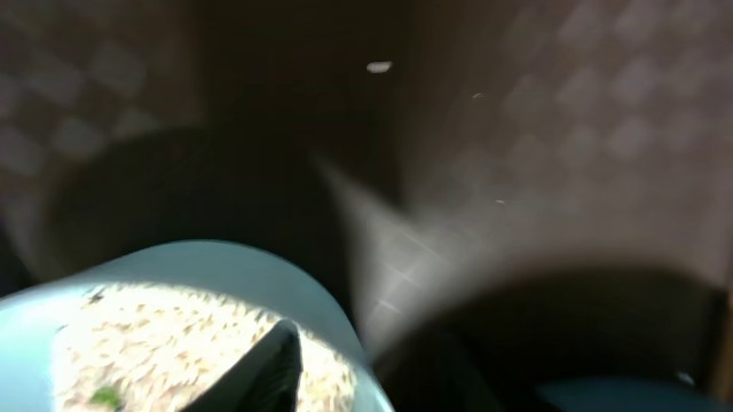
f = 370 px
**Check whether the distance from the camera to point x=418, y=286 is below 0.3 m. Return a boolean.**
true

**Distance of point x=691, y=359 from the lens, in m?**
approximately 0.150 m

**How much distance separates the camera from point x=223, y=148, in m?**
approximately 0.111 m

**I want to know how far point x=56, y=125 is from the camera. I need it in m.**
approximately 0.105 m

**Judge whether point x=39, y=36 lies more than 0.05 m away from the camera. Return a boolean.**
true

